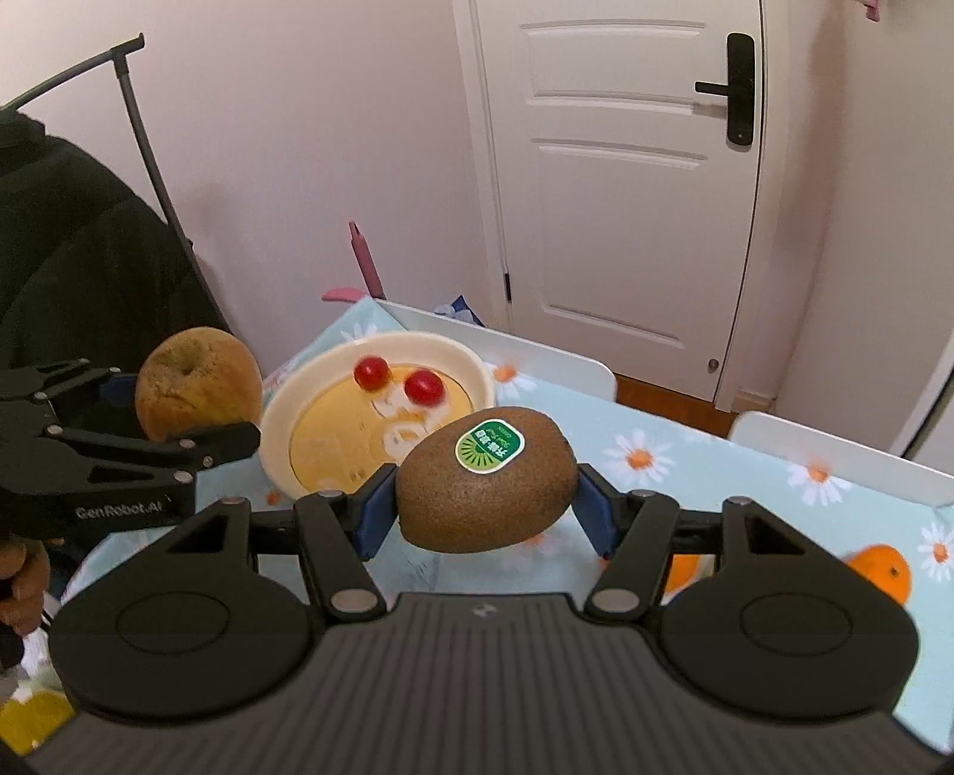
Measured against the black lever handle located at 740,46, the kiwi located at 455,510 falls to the left in the image.
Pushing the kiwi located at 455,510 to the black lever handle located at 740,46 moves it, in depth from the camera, farther
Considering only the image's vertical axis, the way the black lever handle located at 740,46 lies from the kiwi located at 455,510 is up.
